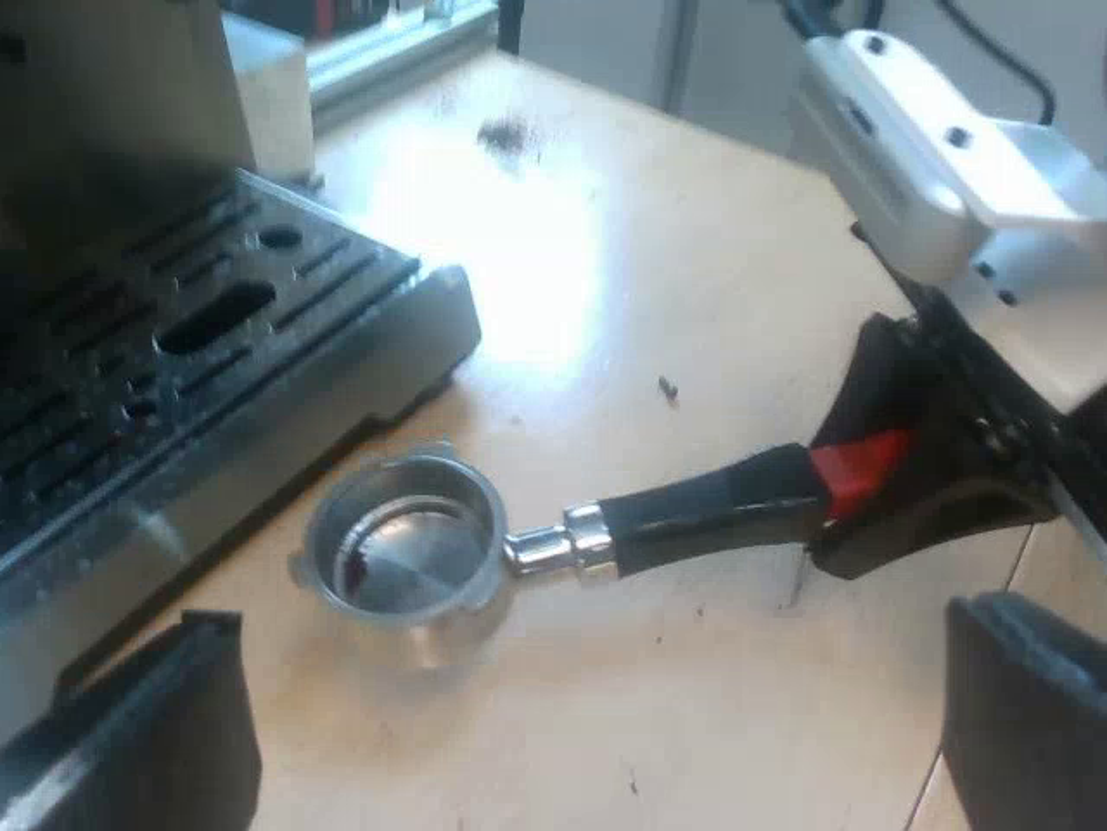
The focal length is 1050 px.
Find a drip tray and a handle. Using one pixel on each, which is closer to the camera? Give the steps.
Drip tray: pixel (194, 364), depth ≈ 39.2 cm
Handle: pixel (767, 501), depth ≈ 33.0 cm
Comparison: 33.0 < 39.2
Closer to the camera: handle
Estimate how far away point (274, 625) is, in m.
0.379
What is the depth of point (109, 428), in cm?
36.2
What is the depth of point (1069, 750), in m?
0.093
